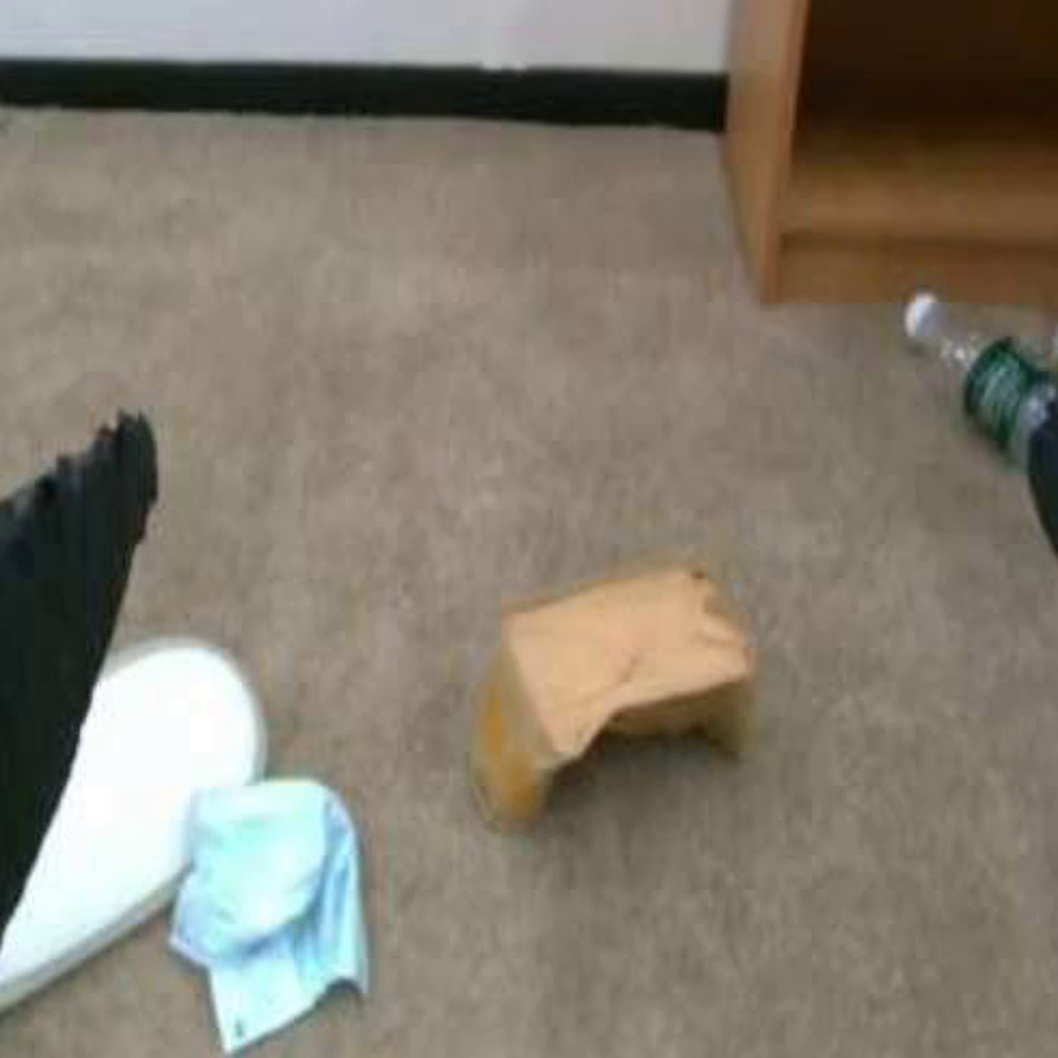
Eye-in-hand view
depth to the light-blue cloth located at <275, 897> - 21.7 inches
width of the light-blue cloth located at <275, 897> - 3.9 inches
